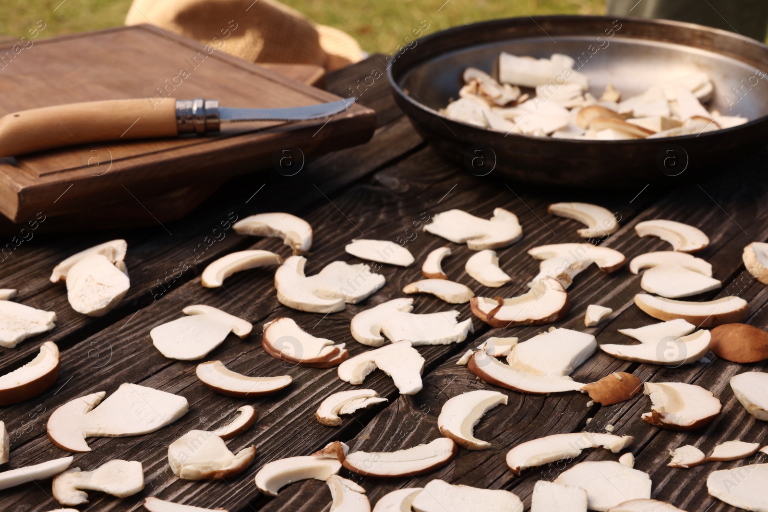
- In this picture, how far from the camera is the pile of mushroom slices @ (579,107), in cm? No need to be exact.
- Approximately 61cm.
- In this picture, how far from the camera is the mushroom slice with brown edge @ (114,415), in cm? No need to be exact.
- About 43cm from the camera.
